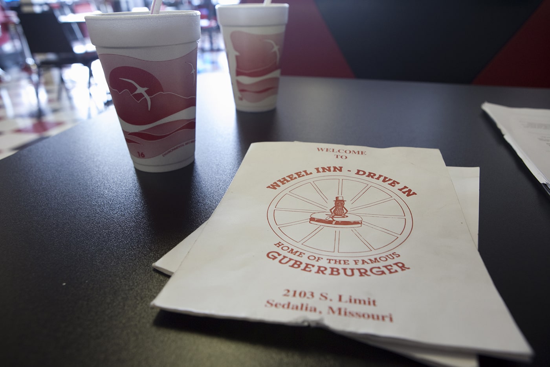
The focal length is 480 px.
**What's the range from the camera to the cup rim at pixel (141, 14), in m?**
0.334 m

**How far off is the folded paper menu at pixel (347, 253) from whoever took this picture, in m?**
0.277 m

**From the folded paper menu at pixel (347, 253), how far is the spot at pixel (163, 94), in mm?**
186 mm

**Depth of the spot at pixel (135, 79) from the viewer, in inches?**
13.9 in

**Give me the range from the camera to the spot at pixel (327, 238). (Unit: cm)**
28.9 cm

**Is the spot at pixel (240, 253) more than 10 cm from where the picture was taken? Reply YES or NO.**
YES

